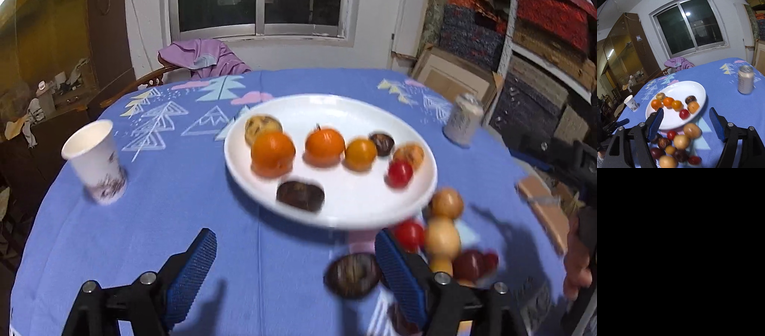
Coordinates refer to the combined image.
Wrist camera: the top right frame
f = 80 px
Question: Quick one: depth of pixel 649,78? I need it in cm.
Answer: About 124.1 centimetres.

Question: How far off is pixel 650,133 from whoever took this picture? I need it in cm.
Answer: About 6.7 centimetres.

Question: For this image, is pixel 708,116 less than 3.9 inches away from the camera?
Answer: No.

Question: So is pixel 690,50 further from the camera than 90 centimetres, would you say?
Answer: Yes.

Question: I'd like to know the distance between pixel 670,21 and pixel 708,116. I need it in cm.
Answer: About 165.0 centimetres.

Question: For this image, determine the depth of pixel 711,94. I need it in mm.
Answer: About 296 millimetres.

